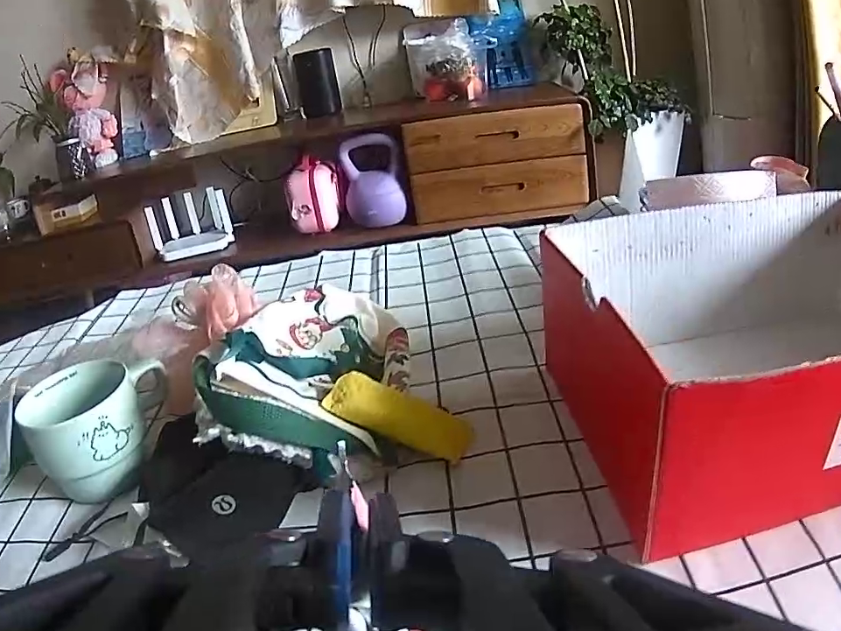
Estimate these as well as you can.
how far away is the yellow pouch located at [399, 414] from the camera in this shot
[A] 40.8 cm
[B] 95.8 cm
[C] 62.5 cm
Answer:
A
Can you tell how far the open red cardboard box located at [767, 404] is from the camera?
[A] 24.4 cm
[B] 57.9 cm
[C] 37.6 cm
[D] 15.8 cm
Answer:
A
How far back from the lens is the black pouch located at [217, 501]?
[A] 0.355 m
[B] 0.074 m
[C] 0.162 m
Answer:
A
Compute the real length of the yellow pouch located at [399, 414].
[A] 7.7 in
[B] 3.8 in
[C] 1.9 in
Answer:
B
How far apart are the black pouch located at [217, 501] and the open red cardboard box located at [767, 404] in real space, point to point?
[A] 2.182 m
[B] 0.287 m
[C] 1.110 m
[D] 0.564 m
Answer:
B
